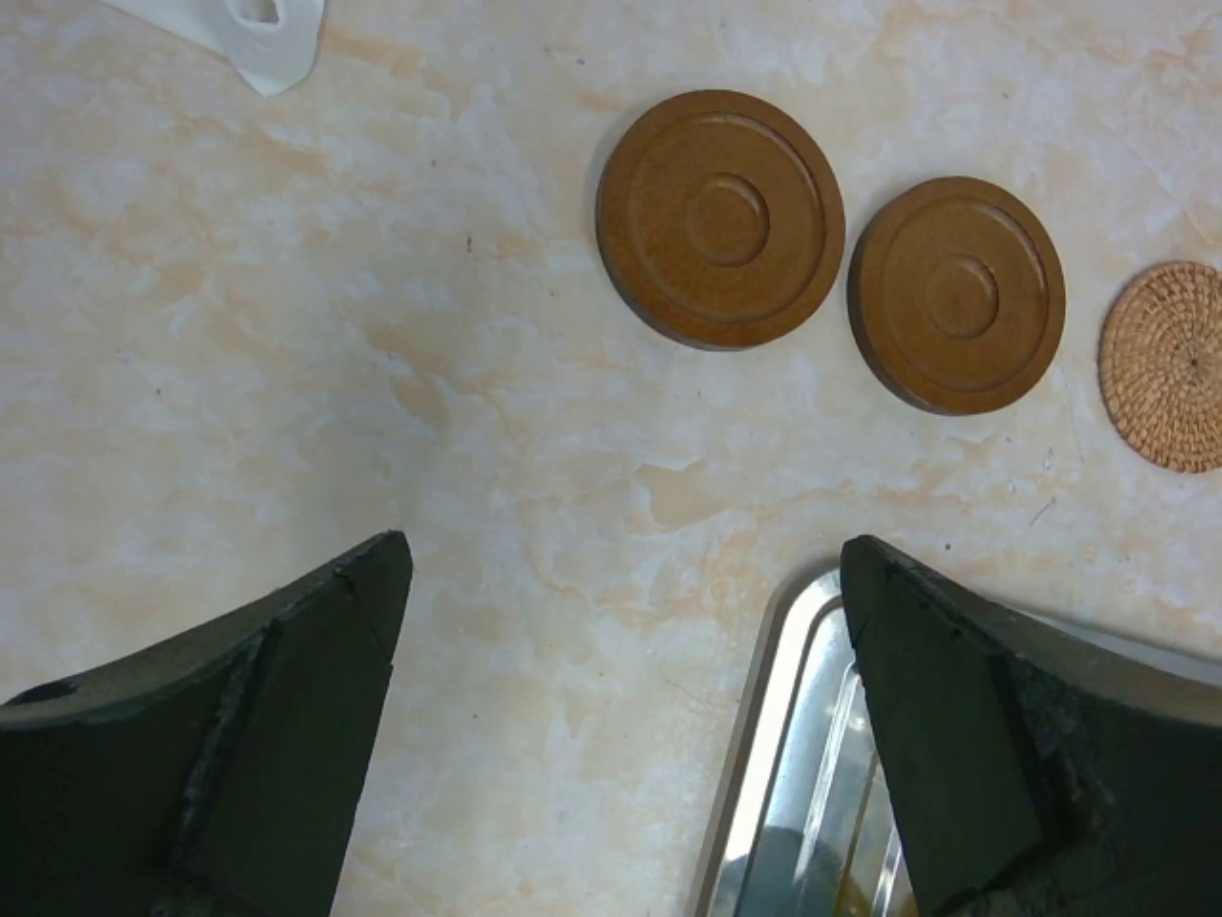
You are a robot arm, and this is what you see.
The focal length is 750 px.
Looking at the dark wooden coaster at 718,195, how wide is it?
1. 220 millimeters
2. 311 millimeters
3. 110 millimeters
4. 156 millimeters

3. 110 millimeters

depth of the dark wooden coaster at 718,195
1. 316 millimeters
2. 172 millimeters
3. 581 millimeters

1. 316 millimeters

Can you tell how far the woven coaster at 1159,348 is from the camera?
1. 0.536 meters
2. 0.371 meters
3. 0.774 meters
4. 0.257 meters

2. 0.371 meters

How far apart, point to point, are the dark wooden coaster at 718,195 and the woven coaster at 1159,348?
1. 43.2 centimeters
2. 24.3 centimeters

2. 24.3 centimeters

